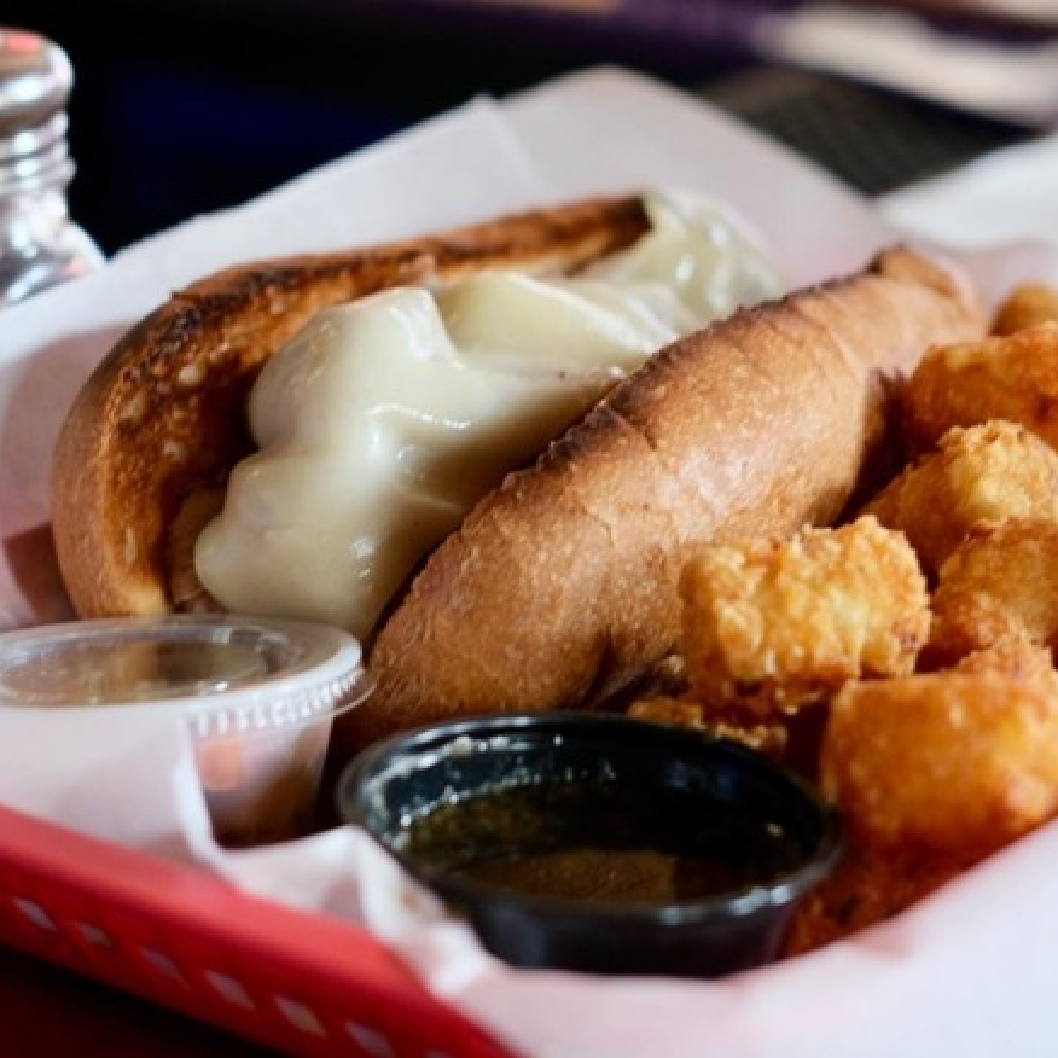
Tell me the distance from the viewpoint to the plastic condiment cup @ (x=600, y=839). 441 millimetres
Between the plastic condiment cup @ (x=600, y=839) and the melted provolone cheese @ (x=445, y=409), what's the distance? 81 millimetres
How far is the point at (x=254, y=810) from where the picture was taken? 468 millimetres
